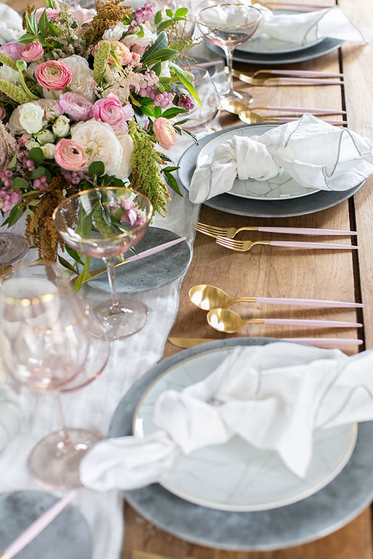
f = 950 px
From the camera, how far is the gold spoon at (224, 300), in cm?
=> It's roughly 117.9 cm from the lens.
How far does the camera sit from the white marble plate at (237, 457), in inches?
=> 38.7 in or so.
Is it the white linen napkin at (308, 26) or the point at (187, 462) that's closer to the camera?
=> Should be the point at (187, 462).
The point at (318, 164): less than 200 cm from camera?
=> Yes
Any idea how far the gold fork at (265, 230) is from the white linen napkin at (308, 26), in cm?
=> roughly 60.1 cm
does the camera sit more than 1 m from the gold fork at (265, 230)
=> Yes
